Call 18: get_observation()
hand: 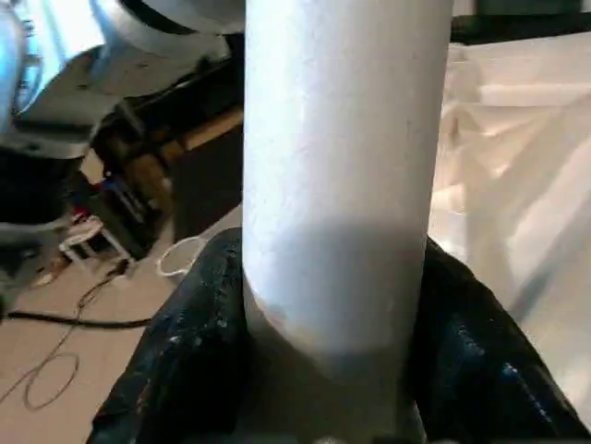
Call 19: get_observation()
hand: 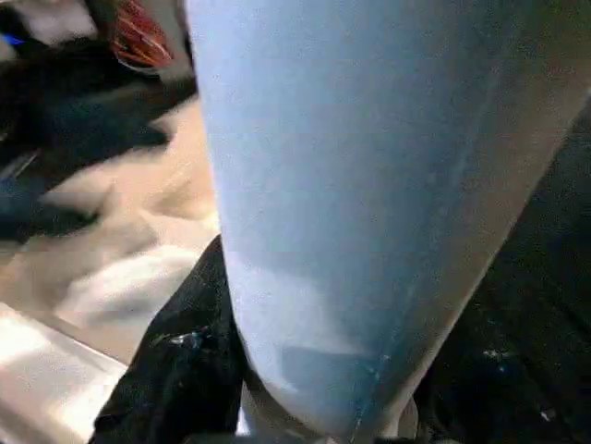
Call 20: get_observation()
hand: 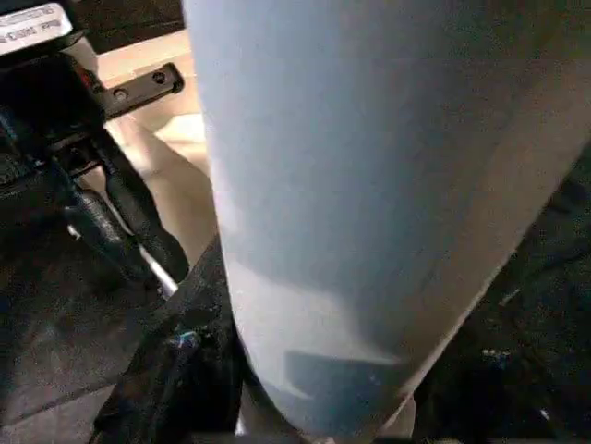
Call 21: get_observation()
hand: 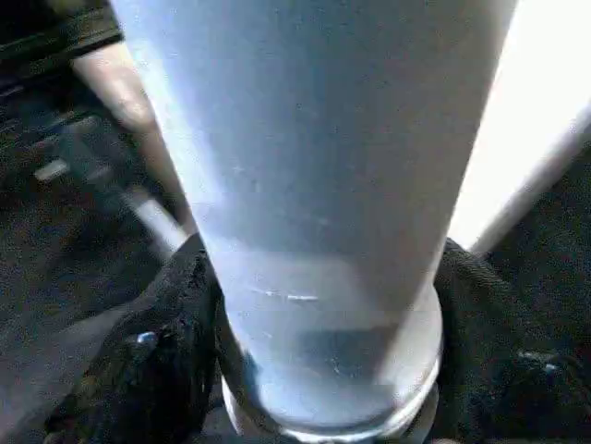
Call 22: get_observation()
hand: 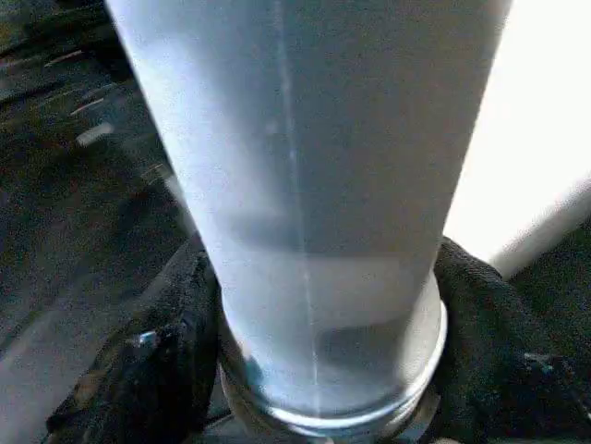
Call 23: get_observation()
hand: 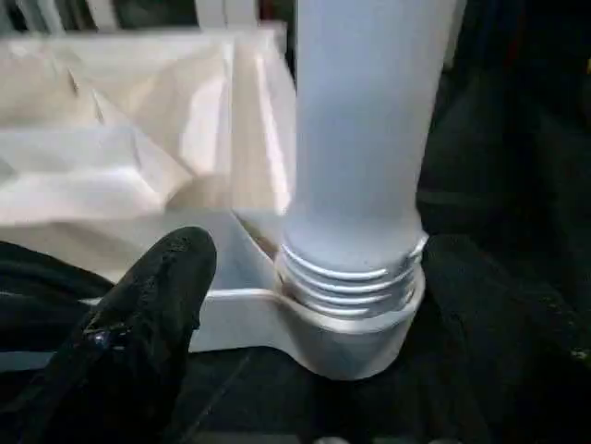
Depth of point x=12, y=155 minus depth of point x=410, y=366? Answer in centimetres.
about 10.7 cm
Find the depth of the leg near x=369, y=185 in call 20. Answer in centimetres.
about 4.4 cm
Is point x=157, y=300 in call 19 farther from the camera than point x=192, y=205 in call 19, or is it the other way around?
point x=192, y=205 in call 19
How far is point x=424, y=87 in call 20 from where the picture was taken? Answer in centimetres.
about 3.7 cm
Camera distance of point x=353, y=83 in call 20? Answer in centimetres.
about 3.8 cm
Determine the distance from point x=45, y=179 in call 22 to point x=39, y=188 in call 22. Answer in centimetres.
about 0.8 cm
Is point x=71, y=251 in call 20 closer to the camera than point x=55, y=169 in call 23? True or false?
true
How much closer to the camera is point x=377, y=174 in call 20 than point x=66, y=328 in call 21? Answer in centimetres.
11.0 cm
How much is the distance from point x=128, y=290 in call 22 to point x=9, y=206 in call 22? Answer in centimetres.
about 10.3 cm
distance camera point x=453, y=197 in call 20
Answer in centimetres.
about 4.4 cm
